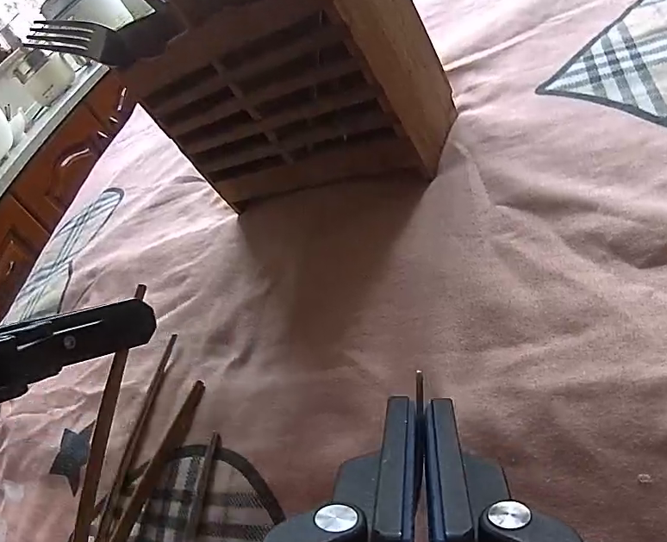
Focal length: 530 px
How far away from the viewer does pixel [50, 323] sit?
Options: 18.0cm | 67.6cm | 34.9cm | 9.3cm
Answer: 18.0cm
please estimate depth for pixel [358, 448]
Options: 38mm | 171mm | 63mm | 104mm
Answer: 171mm
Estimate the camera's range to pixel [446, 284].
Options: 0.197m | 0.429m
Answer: 0.197m
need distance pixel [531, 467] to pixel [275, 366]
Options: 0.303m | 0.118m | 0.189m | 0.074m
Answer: 0.118m
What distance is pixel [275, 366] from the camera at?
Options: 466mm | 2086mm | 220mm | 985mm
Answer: 220mm
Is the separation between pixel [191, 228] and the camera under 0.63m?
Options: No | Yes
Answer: Yes
